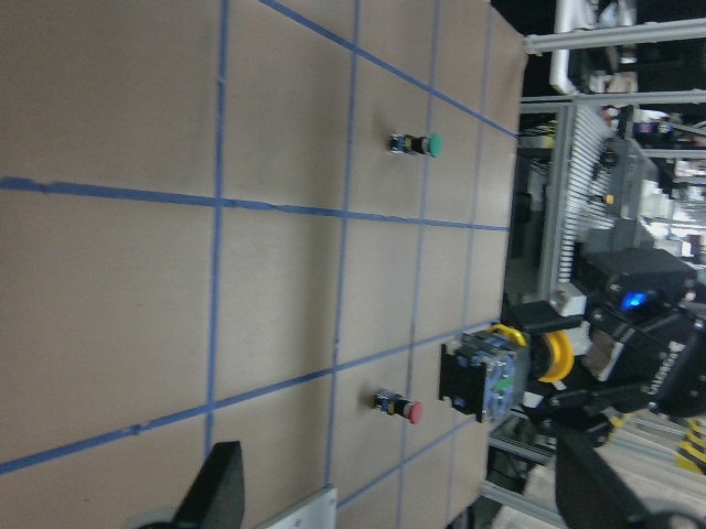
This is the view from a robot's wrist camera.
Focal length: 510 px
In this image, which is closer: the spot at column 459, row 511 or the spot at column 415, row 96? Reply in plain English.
Pretty sure it's the spot at column 415, row 96.
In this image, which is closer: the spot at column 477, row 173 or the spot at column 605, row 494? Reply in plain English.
Pretty sure it's the spot at column 605, row 494.
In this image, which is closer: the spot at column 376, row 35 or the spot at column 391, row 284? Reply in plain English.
Pretty sure it's the spot at column 376, row 35.
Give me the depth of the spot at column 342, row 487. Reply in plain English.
It's 86.9 cm away.
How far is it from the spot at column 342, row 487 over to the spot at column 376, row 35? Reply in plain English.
They're about 73.4 cm apart.
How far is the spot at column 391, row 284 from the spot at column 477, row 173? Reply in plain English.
About 39.1 cm apart.
